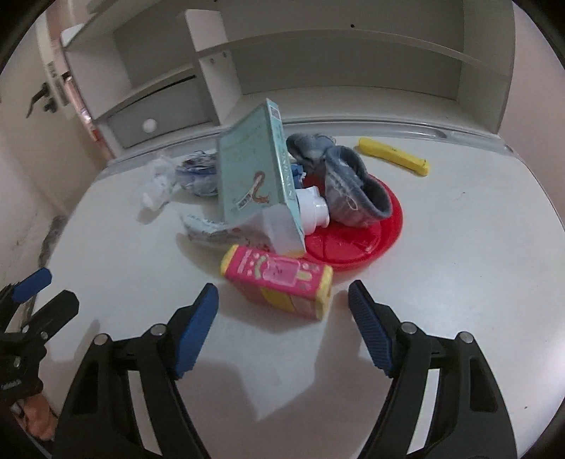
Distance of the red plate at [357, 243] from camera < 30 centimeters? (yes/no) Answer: Yes.
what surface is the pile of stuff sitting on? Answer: It's on a glossy white tabletop with a raised shelf at the back.
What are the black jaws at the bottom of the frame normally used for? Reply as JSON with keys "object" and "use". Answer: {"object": "black gripper jaws", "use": "grasping and picking up objects"}
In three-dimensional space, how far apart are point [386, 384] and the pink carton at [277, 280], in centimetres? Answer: Approximately 8.9 centimeters.
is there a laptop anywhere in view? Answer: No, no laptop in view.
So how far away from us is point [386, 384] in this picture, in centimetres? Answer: Approximately 8.9 centimeters.
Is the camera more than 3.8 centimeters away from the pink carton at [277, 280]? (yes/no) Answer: Yes.
